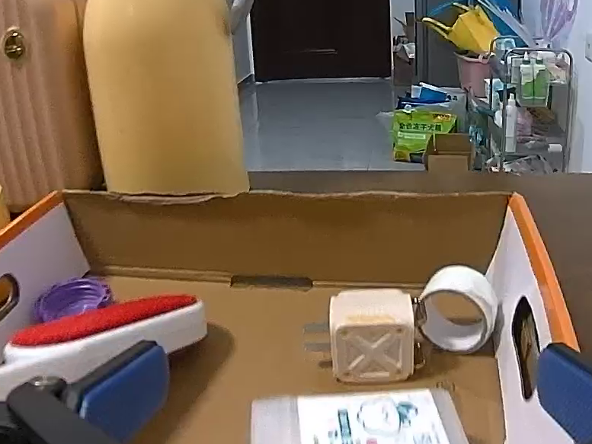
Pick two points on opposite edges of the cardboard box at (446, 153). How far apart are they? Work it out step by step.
Physical size ≈ 19.0 cm
Edges: (425, 153), (473, 153)
Apparent size = 473 - 425 = 48 px
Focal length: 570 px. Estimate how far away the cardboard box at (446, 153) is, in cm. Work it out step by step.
Depth = focal length × physical size / apparent size = 570 × 19.0 / 48 = 225.6 cm
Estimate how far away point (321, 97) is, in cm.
427.8
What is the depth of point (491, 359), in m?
0.31
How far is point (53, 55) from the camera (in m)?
0.44
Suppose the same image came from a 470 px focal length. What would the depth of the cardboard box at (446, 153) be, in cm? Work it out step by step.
Depth = focal length × physical size / apparent size = 470 × 19.0 / 48 = 186.0 cm
